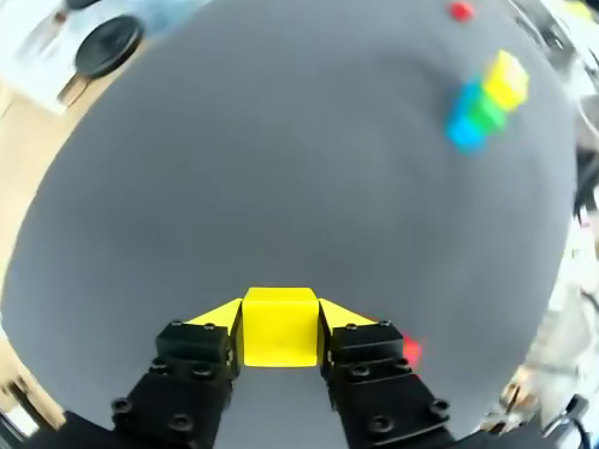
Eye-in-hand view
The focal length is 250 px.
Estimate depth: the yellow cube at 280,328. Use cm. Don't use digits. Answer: ten centimetres
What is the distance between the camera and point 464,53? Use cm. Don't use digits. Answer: twenty-five centimetres
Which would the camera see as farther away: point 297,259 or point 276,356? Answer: point 297,259
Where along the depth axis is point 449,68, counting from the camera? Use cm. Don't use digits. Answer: twenty-four centimetres
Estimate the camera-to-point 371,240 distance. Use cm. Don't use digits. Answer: twenty-one centimetres
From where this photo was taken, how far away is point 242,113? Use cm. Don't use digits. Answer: twenty centimetres
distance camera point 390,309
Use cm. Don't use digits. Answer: twenty-one centimetres
